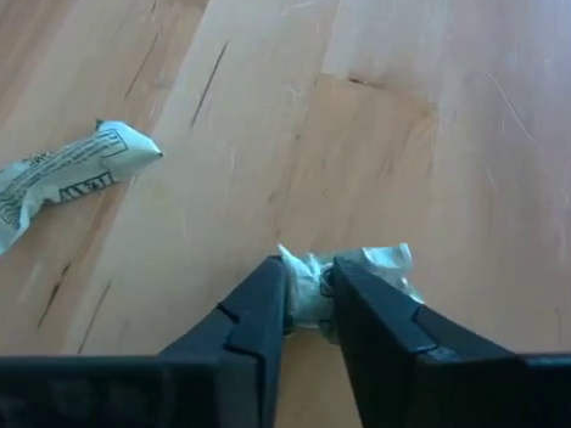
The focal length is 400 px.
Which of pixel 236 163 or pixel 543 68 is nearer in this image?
pixel 236 163

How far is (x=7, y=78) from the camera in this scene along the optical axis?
12.1 centimetres

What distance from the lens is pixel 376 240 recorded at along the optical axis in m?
0.118

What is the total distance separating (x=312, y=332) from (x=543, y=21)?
6.04 inches

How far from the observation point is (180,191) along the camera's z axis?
11.6 cm

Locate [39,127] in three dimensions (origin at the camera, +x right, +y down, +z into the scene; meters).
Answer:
(-0.074, -0.026, 0.117)

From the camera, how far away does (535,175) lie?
132mm

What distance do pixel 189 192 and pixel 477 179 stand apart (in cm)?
9.1

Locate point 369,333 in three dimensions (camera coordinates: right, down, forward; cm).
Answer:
(1.7, 2.4, 7.9)

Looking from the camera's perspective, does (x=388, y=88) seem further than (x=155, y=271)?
Yes

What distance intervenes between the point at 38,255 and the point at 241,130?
67 millimetres

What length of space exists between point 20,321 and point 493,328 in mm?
127

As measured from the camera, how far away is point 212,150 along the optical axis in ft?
0.398

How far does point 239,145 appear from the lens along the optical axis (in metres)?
0.123

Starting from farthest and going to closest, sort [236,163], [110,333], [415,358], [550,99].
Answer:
[550,99] → [236,163] → [110,333] → [415,358]

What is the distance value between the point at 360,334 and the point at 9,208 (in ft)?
0.302

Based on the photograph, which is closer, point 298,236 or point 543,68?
point 298,236

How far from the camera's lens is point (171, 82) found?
0.128 metres

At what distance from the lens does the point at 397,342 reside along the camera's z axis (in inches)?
2.59

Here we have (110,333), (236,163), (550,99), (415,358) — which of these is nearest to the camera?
(415,358)

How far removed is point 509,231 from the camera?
124 mm

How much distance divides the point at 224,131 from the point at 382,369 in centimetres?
8.3

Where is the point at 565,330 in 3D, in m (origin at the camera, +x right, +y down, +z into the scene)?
(0.081, 0.034, 0.115)
